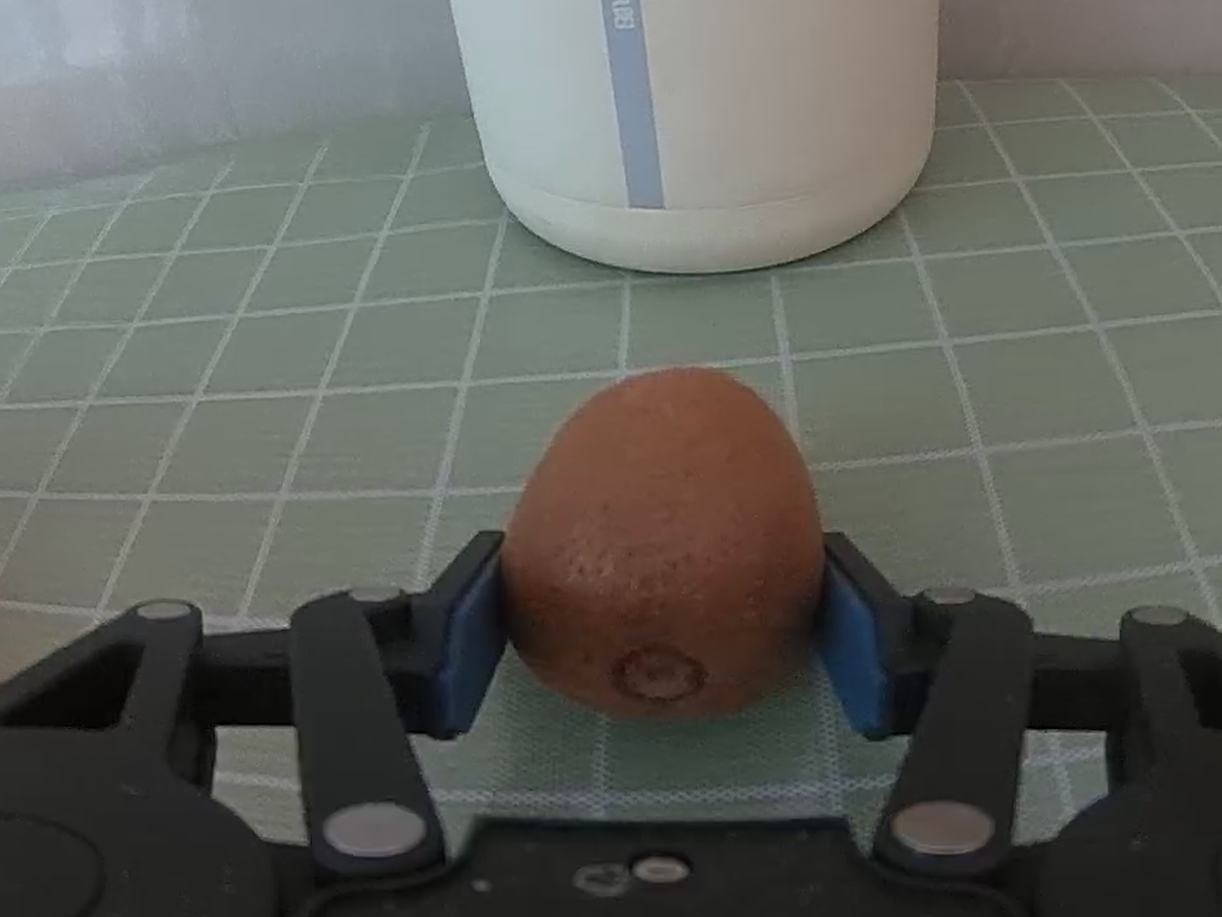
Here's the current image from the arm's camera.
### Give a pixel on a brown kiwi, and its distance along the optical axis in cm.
(667, 542), 11.0 cm

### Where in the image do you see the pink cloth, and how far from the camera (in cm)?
pink cloth not visible

